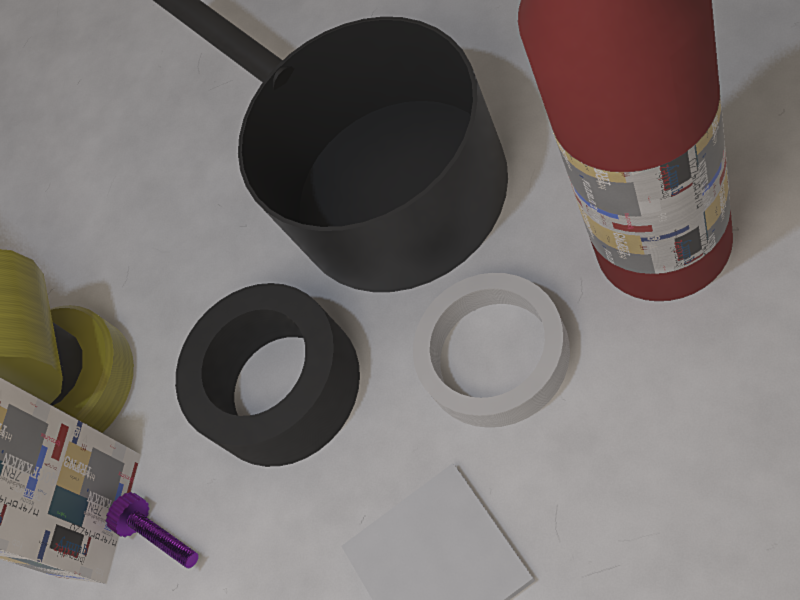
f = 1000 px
viewer distance to the surface at (222, 341) - 69.4 centimetres
lens-to-bolt located at (135, 520) distance - 67.7 centimetres
direct distance the bolt located at (135, 520)–the pot located at (367, 146) - 32.1 centimetres
3D dist the surface at (222, 341) to the surface at (23, 495) - 16.3 centimetres
